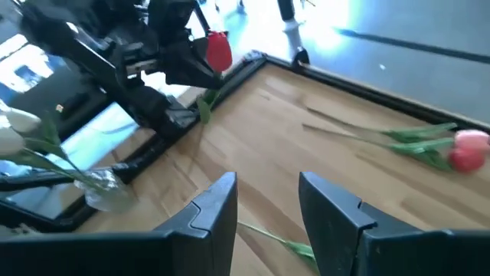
With depth held fixed, what translation aligns the gripper with the stem at [249, 226]?
1: left 1 cm, up 27 cm
2: left 1 cm, down 27 cm
2: left 1 cm, down 27 cm
Still short of the stem at [249, 226] after the jaws advance 10 cm straight ahead?
1: No
2: Yes
2: Yes
